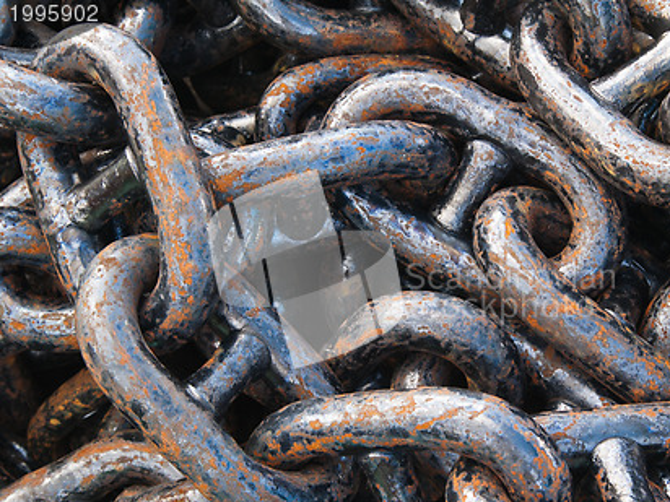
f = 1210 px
real length of the weathered steel link at [156, 169]? I need it in m. Number only.

0.280

Give me the depth of the weathered steel link at [156, 169]. I need it in m. Number only.

1.038

